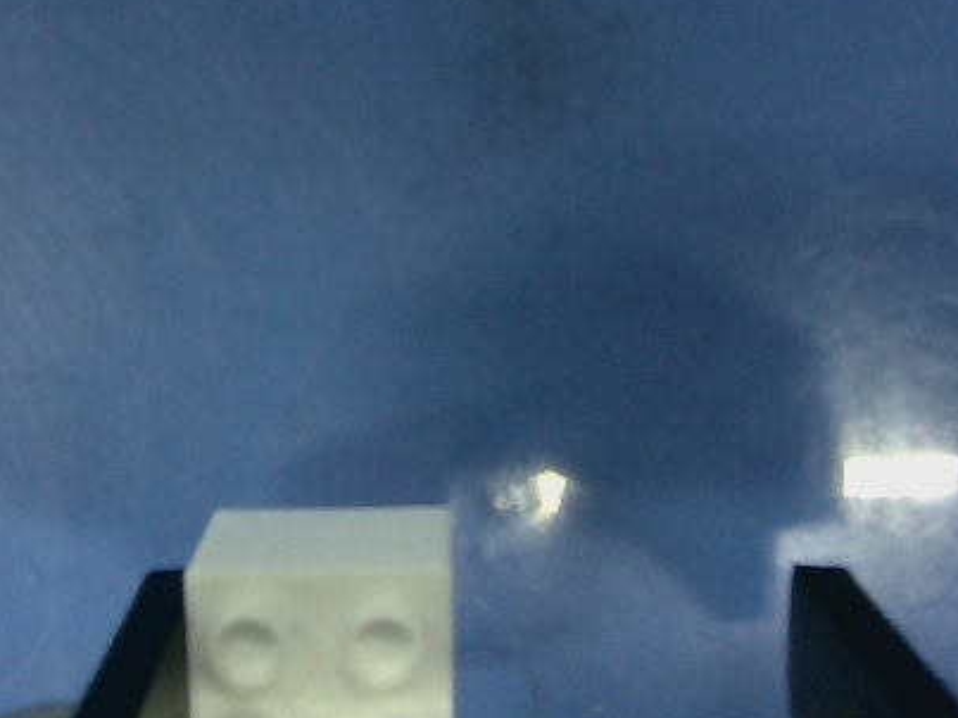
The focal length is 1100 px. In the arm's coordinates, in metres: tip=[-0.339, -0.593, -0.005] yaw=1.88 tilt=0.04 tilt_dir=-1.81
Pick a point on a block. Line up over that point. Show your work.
Block: pixel (319, 609)
Spot straight below the gripper: (502, 590)
Gap right in the picture ≈ -0.023 m
Gap up in the picture ≈ 0.011 m
Picture right, in the arm's axes = (cos(yaw), sin(yaw)) = (cos(1.88), sin(1.88)) = (-0.304, 0.953)
Picture up, in the arm's axes = (-sin(yaw), cos(yaw)) = (-0.953, -0.304)
Move = gap right × picture right + gap up × picture up = -0.023 × (-0.304, 0.953) + 0.011 × (-0.953, -0.304) = (-0.003, -0.025) m
Goal = tip + move = (-0.339, -0.593) + (-0.003, -0.025) = (-0.342, -0.618) m
Distance to move = √((-0.003)² + (-0.025)²) = 0.025 m
Lined up to begin with (within 0.02 m)? 0.025 ≥ 0.02, so no
